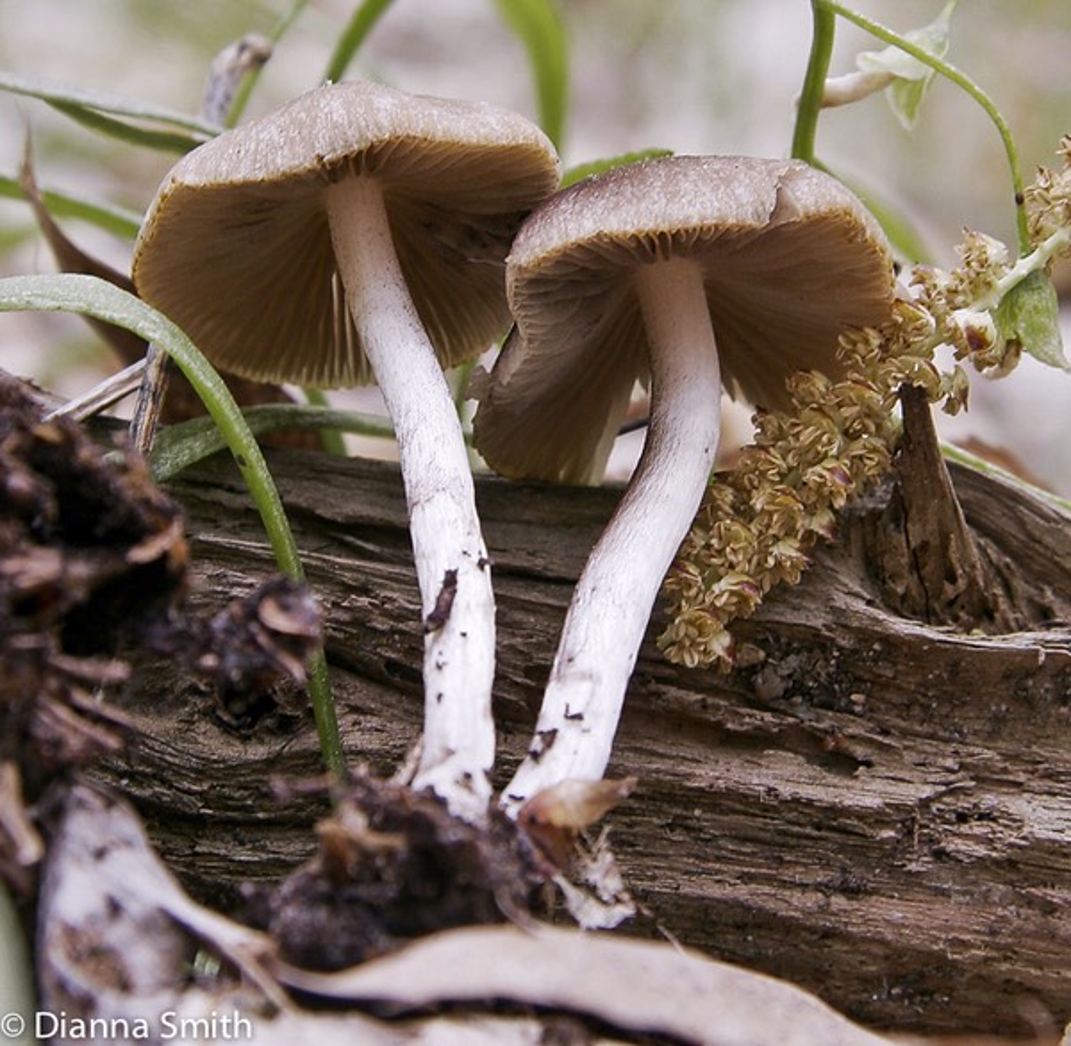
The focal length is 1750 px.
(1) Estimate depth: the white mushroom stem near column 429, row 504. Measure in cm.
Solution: 15.9 cm
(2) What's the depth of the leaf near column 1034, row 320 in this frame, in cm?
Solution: 16.6 cm
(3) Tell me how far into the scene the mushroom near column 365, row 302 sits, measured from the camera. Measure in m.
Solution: 0.172 m
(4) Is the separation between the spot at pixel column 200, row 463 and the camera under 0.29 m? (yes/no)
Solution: yes
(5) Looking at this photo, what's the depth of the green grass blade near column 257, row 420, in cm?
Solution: 18.4 cm
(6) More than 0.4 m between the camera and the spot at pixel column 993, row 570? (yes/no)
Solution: no
